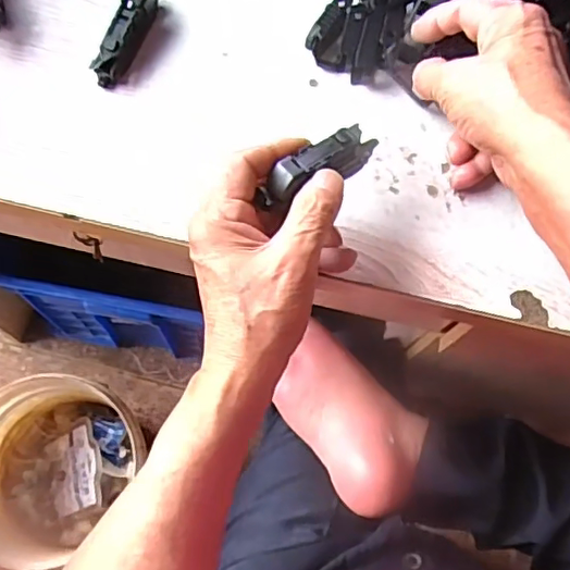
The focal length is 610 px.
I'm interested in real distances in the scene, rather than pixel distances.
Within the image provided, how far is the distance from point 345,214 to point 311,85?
0.334 feet

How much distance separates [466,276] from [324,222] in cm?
12.2

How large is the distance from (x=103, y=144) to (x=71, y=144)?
21 millimetres

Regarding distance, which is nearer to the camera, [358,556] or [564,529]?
[358,556]

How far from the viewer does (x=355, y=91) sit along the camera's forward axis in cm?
43.5

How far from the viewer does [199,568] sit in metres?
0.332

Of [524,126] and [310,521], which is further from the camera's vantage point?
[310,521]

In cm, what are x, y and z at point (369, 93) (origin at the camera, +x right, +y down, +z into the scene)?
(5.9, -13.5, 43.5)

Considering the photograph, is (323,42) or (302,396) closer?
(323,42)

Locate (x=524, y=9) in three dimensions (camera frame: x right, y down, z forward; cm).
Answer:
(13.4, -15.4, 35.2)

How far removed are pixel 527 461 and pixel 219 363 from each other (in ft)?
1.133

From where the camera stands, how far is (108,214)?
15.33 inches

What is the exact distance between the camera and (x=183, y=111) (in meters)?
0.421

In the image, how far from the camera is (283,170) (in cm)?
34.1

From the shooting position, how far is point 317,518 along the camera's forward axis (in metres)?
0.501

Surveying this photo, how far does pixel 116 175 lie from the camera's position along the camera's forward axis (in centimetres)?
40.4

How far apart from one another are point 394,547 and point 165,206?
1.003 feet

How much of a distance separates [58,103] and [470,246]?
0.291m

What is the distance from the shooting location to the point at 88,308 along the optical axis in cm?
85.6

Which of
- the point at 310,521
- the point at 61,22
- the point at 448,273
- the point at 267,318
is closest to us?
the point at 267,318

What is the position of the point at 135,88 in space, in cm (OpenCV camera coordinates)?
(-10.3, -13.5, 42.0)

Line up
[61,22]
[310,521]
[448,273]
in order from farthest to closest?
[310,521] > [61,22] > [448,273]

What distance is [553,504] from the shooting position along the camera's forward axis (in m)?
0.519
